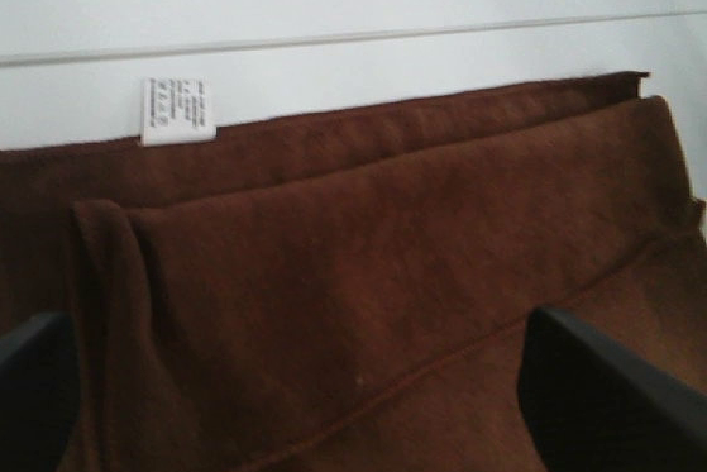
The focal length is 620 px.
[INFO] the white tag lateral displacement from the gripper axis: 4.5 cm to the left
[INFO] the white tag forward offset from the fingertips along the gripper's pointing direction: 13.6 cm
